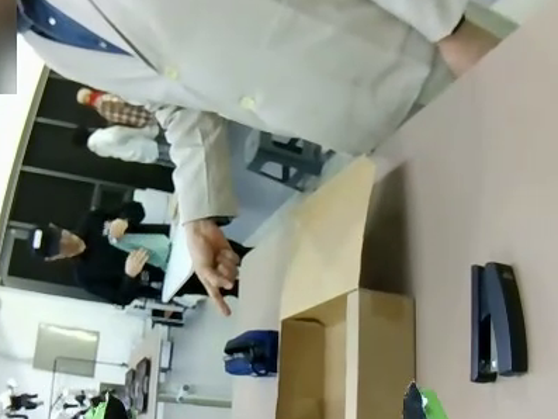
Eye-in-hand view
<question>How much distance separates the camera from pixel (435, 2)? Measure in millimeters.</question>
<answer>579 millimeters.</answer>
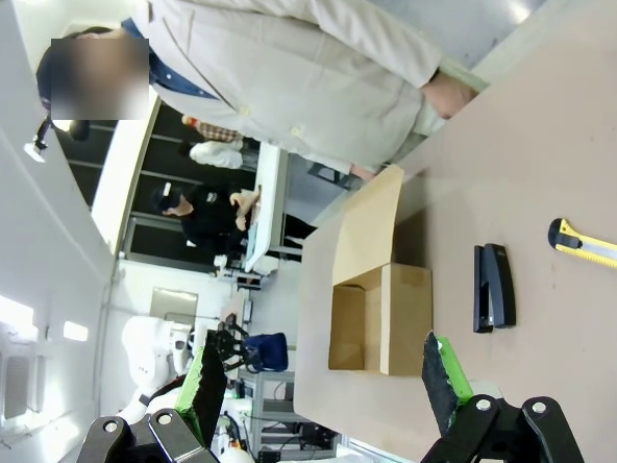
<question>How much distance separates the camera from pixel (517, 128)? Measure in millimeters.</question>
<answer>478 millimeters.</answer>
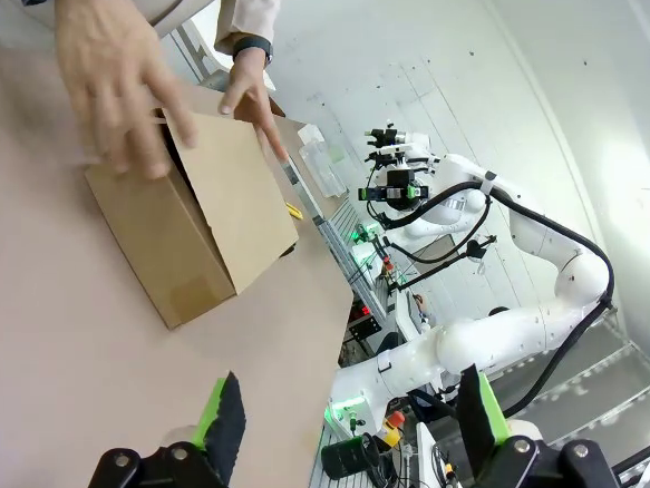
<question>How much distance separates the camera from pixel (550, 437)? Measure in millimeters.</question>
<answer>2633 millimeters.</answer>
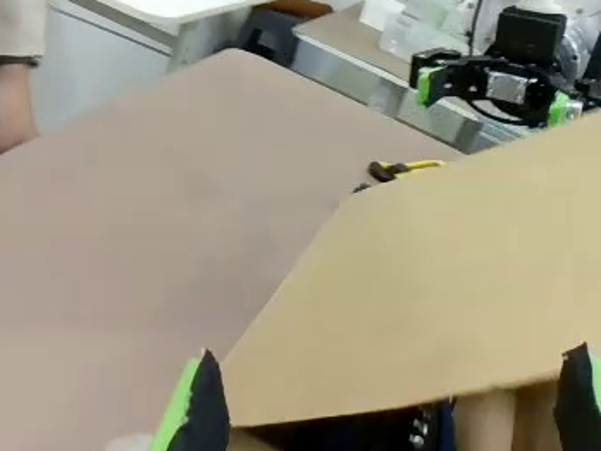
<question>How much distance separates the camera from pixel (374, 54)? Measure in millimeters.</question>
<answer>1756 millimeters.</answer>
